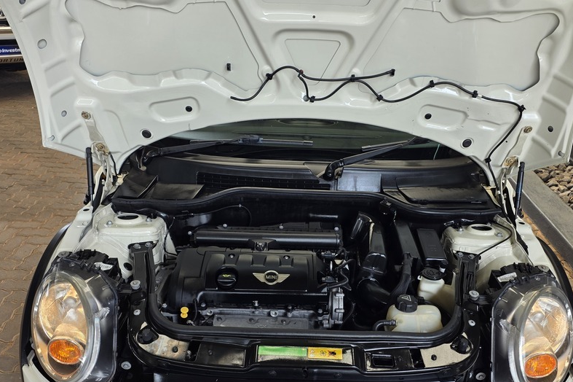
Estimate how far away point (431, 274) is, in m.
1.510
